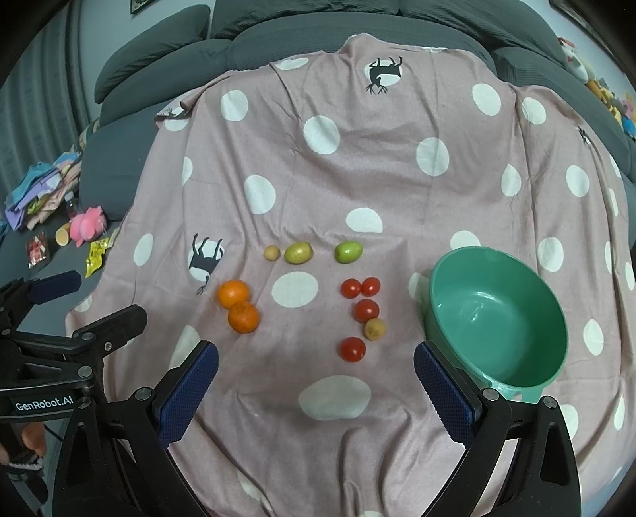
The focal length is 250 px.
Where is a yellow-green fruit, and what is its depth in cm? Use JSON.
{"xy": [299, 253], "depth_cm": 38.3}
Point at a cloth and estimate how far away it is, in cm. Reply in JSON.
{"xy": [436, 156], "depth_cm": 36.2}
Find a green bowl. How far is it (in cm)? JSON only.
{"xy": [493, 316], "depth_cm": 28.7}
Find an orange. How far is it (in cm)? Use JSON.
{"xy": [243, 316], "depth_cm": 29.1}
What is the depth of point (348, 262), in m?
0.39
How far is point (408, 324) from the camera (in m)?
0.27
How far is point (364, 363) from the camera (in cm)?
26.0
